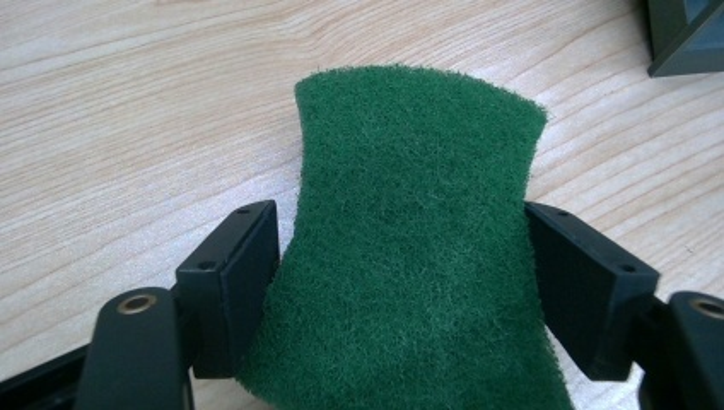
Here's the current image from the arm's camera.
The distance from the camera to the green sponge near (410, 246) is 3 in.
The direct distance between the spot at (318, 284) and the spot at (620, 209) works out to 4 in.
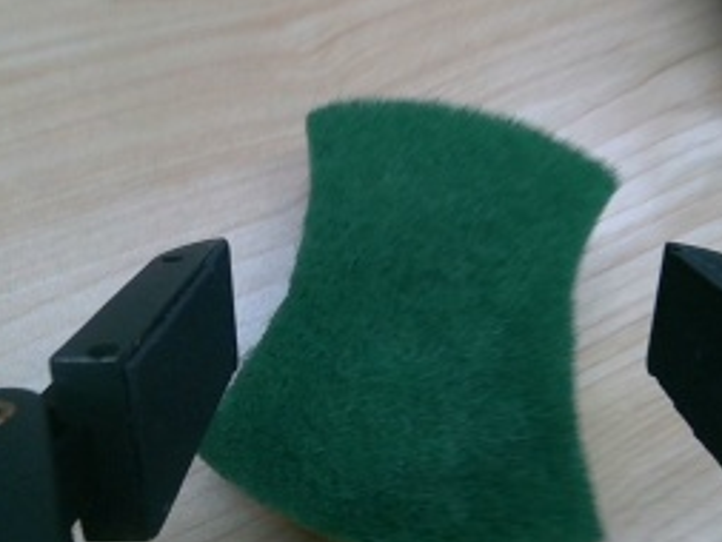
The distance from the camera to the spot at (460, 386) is 5 in.
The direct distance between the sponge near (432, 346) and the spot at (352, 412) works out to 1 in.
